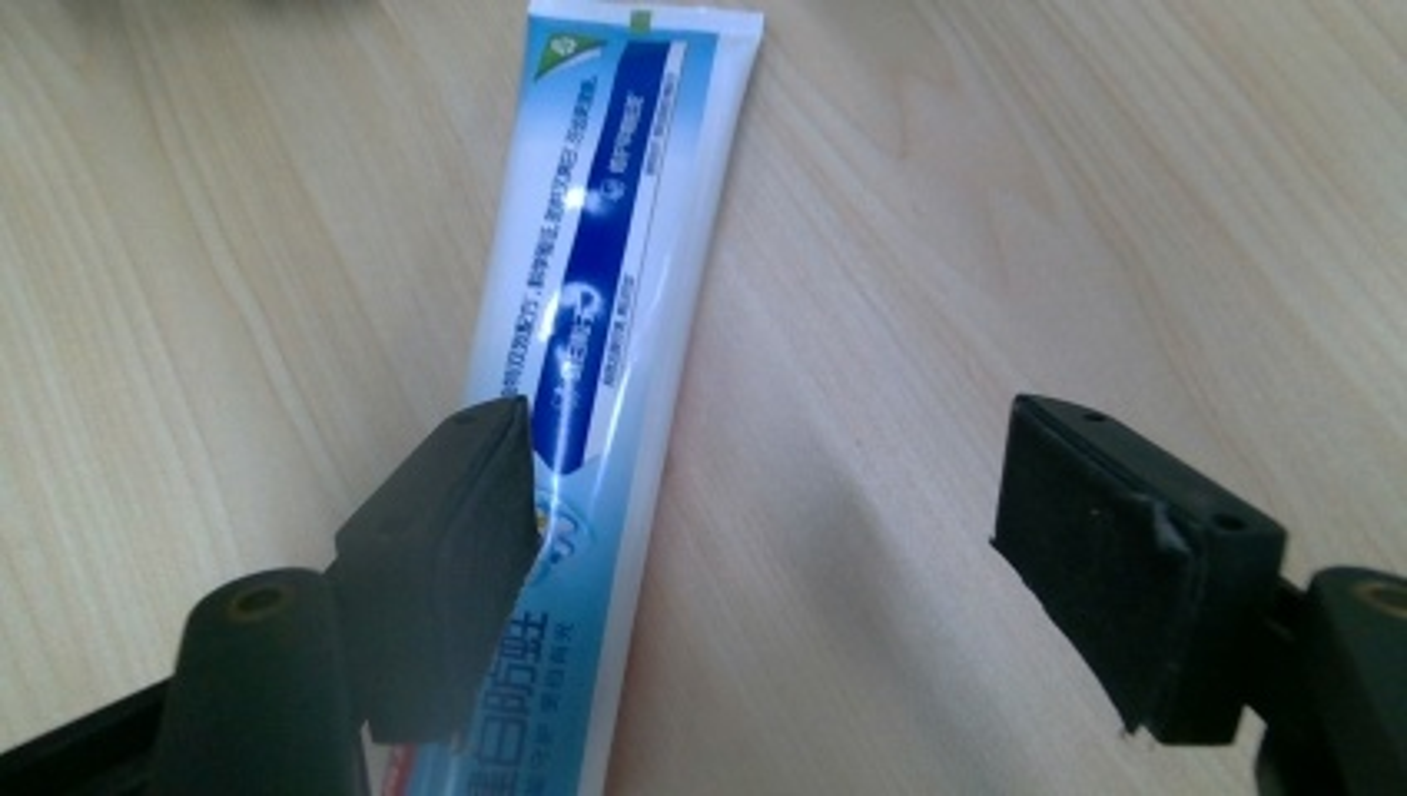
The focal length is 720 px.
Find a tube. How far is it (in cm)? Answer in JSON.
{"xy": [638, 71], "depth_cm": 16.6}
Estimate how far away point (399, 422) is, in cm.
16.4
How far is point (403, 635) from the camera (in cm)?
6.5
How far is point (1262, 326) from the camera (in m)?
0.162
